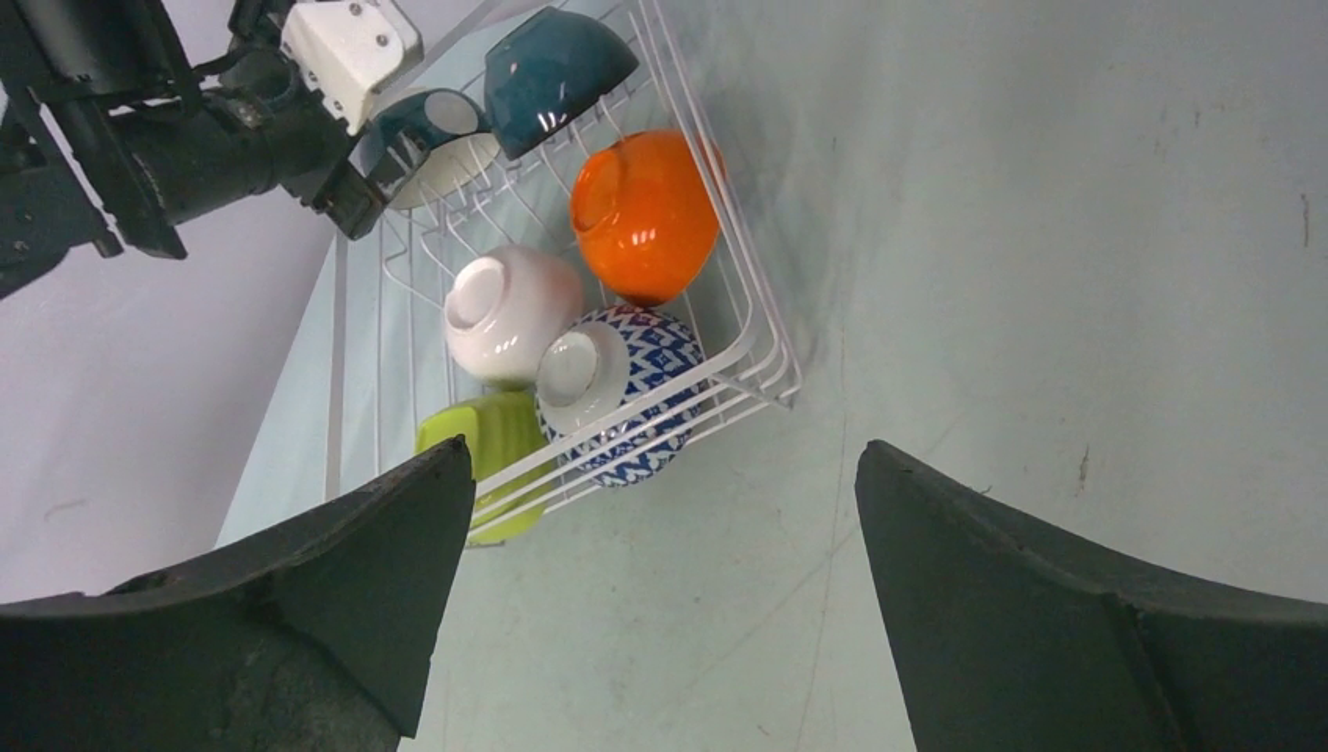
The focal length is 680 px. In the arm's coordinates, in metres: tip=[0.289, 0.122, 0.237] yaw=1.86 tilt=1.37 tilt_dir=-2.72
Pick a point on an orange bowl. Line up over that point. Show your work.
Orange bowl: pixel (642, 212)
Where the gripper would land: (929, 578)
Offset right in the image ≈ -0.106 m
Offset up in the image ≈ 0.204 m
Image right, in the arm's axes = (cos(yaw), sin(yaw)) = (cos(1.86), sin(1.86)) = (-0.285, 0.958)
Image up, in the arm's axes = (-sin(yaw), cos(yaw)) = (-0.958, -0.285)
Move = offset right × image right + offset up × image up = -0.106 × (-0.285, 0.958) + 0.204 × (-0.958, -0.285) = (-0.165, -0.160) m
Goal = tip + move = (0.289, 0.122) + (-0.165, -0.160) = (0.124, -0.038) m
Length of the move = √((-0.165)² + (-0.160)²) = 0.230 m
Lined up before the move (within 0.02 m)? 0.230 ≥ 0.02, so no
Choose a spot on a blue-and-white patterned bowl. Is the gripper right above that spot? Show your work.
Blue-and-white patterned bowl: pixel (628, 348)
Where the gripper would land: (929, 578)
Offset right in the image ≈ -0.128 m
Offset up in the image ≈ 0.130 m
Image right, in the arm's axes = (cos(yaw), sin(yaw)) = (cos(1.86), sin(1.86)) = (-0.285, 0.958)
Image up, in the arm's axes = (-sin(yaw), cos(yaw)) = (-0.958, -0.285)
Move = offset right × image right + offset up × image up = -0.128 × (-0.285, 0.958) + 0.130 × (-0.958, -0.285) = (-0.088, -0.160) m
Goal = tip + move = (0.289, 0.122) + (-0.088, -0.160) = (0.201, -0.038) m
Length of the move = √((-0.088)² + (-0.160)²) = 0.183 m
Lined up (within 0.02 m)? 0.183 ≥ 0.02, so no
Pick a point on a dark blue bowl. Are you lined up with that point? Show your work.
Dark blue bowl: pixel (559, 61)
Where the gripper would land: (929, 578)
Offset right in the image ≈ -0.158 m
Offset up in the image ≈ 0.337 m
Image right, in the arm's axes = (cos(yaw), sin(yaw)) = (cos(1.86), sin(1.86)) = (-0.285, 0.958)
Image up, in the arm's axes = (-sin(yaw), cos(yaw)) = (-0.958, -0.285)
Move = offset right × image right + offset up × image up = -0.158 × (-0.285, 0.958) + 0.337 × (-0.958, -0.285) = (-0.278, -0.247) m
Goal = tip + move = (0.289, 0.122) + (-0.278, -0.247) = (0.011, -0.125) m
Length of the move = √((-0.278)² + (-0.247)²) = 0.372 m
Lined up (within 0.02 m)? 0.372 ≥ 0.02, so no
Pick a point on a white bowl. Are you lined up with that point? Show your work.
White bowl: pixel (514, 304)
Where the gripper would land: (929, 578)
Offset right in the image ≈ -0.219 m
Offset up in the image ≈ 0.185 m
Image right, in the arm's axes = (cos(yaw), sin(yaw)) = (cos(1.86), sin(1.86)) = (-0.285, 0.958)
Image up, in the arm's axes = (-sin(yaw), cos(yaw)) = (-0.958, -0.285)
Move = offset right × image right + offset up × image up = -0.219 × (-0.285, 0.958) + 0.185 × (-0.958, -0.285) = (-0.115, -0.263) m
Goal = tip + move = (0.289, 0.122) + (-0.115, -0.263) = (0.174, -0.141) m
Length of the move = √((-0.115)² + (-0.263)²) = 0.287 m
Lined up (within 0.02 m)? 0.287 ≥ 0.02, so no
